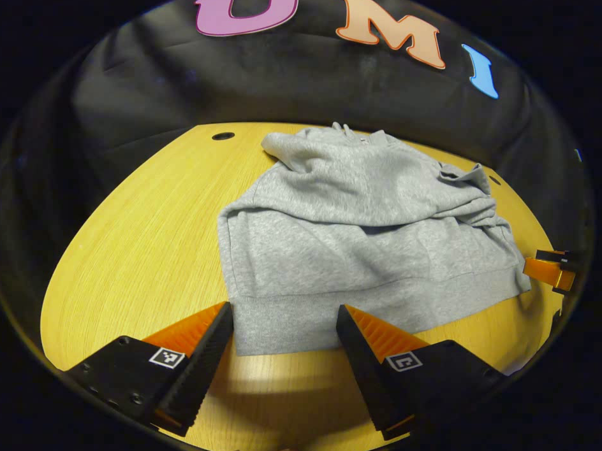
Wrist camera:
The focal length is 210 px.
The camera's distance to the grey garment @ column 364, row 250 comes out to 0.173 m.
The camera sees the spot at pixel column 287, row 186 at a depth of 0.223 m.
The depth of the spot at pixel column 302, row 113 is 0.477 m.
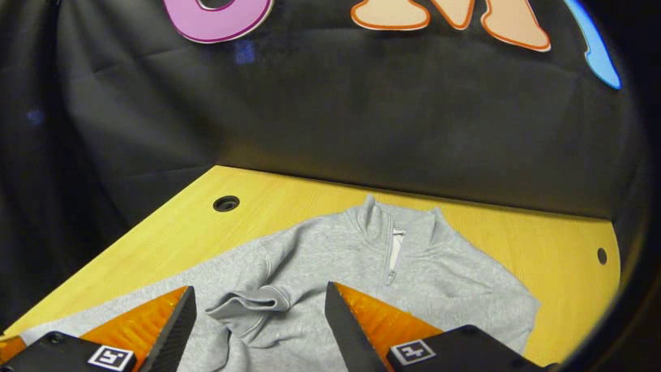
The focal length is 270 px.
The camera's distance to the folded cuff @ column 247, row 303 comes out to 0.234 m.
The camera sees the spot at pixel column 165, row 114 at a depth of 0.508 m.
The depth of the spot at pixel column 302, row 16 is 0.335 m.
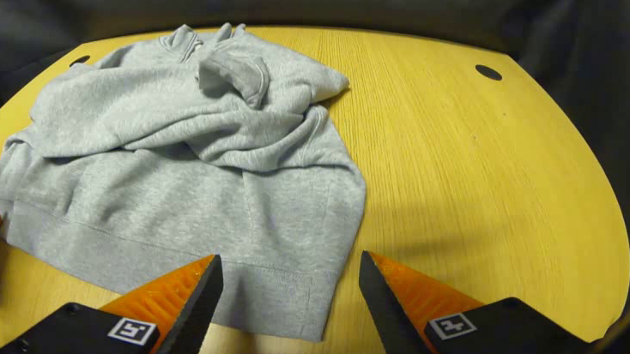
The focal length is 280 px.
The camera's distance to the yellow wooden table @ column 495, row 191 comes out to 0.231 m.
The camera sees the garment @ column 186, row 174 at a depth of 0.213 m.
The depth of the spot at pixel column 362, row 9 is 0.447 m.
